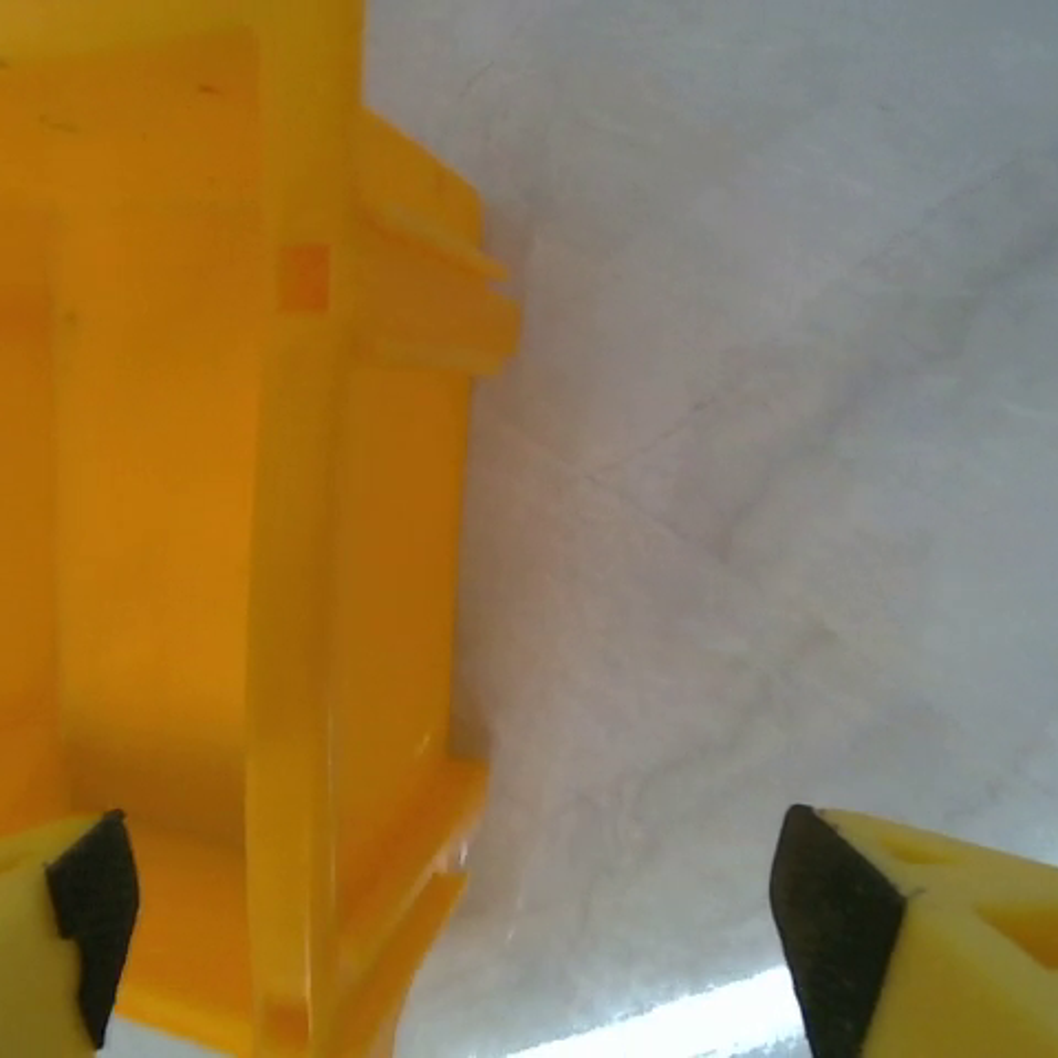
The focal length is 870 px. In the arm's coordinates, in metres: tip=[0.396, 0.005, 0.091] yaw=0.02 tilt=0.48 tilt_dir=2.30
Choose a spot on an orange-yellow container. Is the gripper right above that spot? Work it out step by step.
Orange-yellow container: at (124, 320)
Going straight down, the gripper lands at: (581, 675)
Gap right in the image: about -0.100 m
Gap up in the image: about 0.072 m
Image right, in the arm's axes = (cos(yaw), sin(yaw)) = (cos(0.02), sin(0.02)) = (1.000, 0.020)
Image up, in the arm's axes = (-sin(yaw), cos(yaw)) = (-0.020, 1.000)
Move = gap right * image right + gap up * image up = -0.100 * (1.000, 0.020) + 0.072 * (-0.020, 1.000) = (-0.101, 0.070) m
Goal = tip + move = (0.396, 0.005) + (-0.101, 0.070) = (0.295, 0.075) m
Length of the move = sqrt((-0.101)^2 + 0.070^2) = 0.123 m
Lined up (within 0.02 m)? 0.123 >= 0.02, so no
